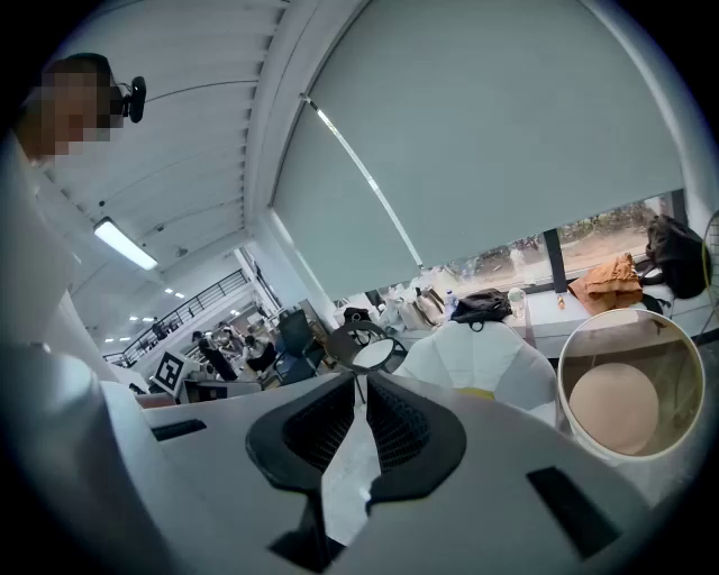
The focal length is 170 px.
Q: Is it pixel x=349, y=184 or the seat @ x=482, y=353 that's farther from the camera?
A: pixel x=349, y=184
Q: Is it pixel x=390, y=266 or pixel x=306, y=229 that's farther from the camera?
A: pixel x=306, y=229
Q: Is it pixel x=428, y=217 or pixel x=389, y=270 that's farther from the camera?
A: pixel x=389, y=270
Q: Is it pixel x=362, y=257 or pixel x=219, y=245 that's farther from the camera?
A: pixel x=219, y=245
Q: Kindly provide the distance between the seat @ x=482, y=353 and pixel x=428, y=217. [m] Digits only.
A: 0.83
